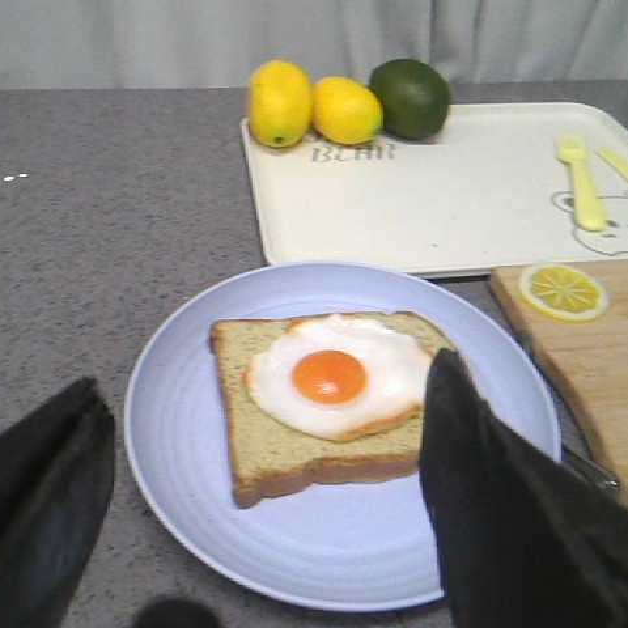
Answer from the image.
[request] Quick check: width of the lime near x=410, y=90? (Unit: centimetres)
[reply] 6.2 cm
[request] Length of the straight line joining the lime near x=410, y=90 and the cutting board near x=623, y=369? (Unit: centimetres)
[reply] 31.8 cm
[request] What is the distance between the camera and the lime near x=410, y=90? (Unit: centimetres)
[reply] 58.9 cm
[request] Tell me the distance from the viewpoint to the plate near x=349, y=546. (Unit: centimetres)
[reply] 30.6 cm
